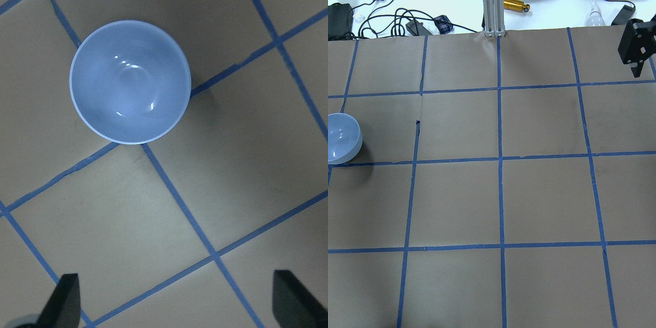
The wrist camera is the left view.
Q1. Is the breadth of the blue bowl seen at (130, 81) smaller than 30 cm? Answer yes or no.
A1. Yes

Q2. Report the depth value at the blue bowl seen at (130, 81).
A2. 17.6 in

